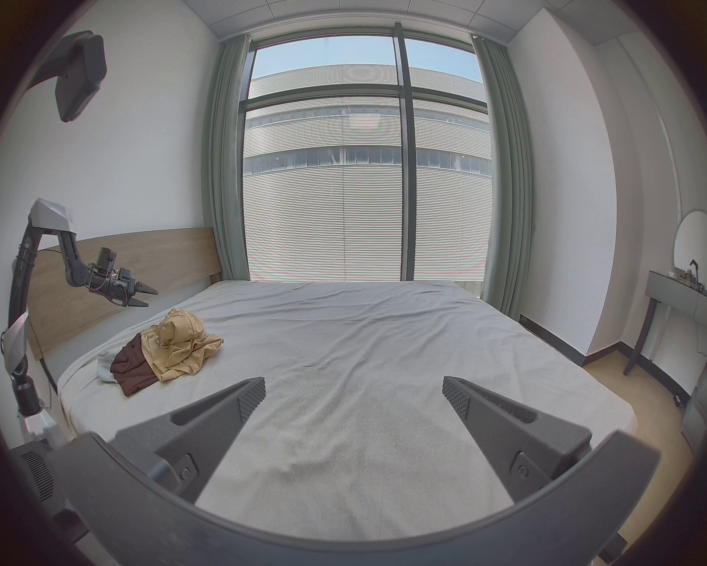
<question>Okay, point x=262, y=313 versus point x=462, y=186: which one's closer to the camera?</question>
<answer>Point x=262, y=313</answer>
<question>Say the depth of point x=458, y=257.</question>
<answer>1.47m</answer>
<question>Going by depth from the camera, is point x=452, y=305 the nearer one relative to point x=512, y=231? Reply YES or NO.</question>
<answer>YES</answer>
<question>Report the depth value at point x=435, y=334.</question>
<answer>0.69m</answer>
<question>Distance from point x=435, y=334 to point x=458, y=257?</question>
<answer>1.05m</answer>
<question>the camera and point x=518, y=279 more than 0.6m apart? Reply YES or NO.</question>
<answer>YES</answer>
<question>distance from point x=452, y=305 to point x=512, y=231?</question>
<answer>0.99m</answer>
